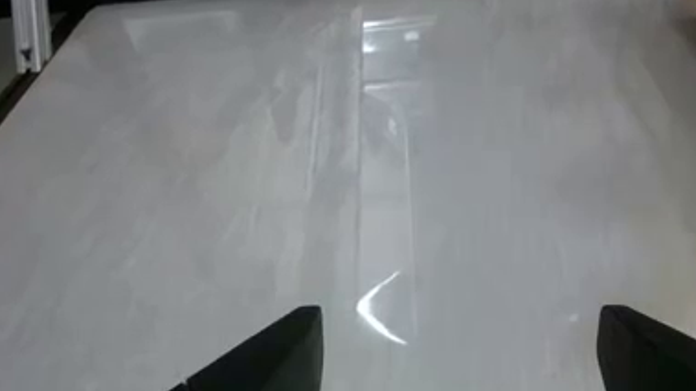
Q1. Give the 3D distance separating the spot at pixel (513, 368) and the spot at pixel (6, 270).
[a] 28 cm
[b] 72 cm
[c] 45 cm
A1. a

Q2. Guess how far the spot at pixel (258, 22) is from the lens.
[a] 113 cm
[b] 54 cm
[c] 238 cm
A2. b

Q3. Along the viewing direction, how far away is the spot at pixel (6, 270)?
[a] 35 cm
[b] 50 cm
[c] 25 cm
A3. a

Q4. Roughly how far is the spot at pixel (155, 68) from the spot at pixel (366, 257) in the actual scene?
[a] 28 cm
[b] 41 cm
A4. a

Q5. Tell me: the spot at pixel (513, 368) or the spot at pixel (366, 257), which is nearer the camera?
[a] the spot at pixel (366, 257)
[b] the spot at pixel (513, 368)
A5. b

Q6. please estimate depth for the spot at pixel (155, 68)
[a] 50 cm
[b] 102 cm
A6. a

